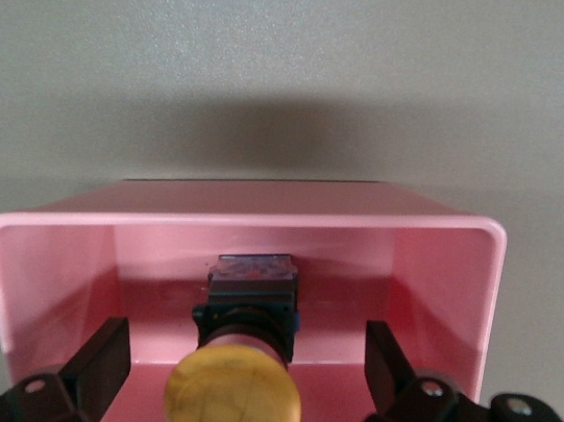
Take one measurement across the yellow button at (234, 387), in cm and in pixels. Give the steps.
Physical span ≈ 3.6 cm
Edges: (165, 387), (296, 387)
Span in the image = 296 − 165 = 131 px
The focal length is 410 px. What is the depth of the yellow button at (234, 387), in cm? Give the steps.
Depth = focal length × physical span ÷ span in the image = 410 × 3.6 ÷ 131 = 11.3 cm
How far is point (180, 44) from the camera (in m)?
0.16
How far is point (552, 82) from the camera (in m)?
0.17
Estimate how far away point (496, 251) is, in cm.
11.2
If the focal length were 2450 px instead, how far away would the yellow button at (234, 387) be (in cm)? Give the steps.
Depth = focal length × physical span ÷ span in the image = 2450 × 3.6 ÷ 131 = 67.3 cm
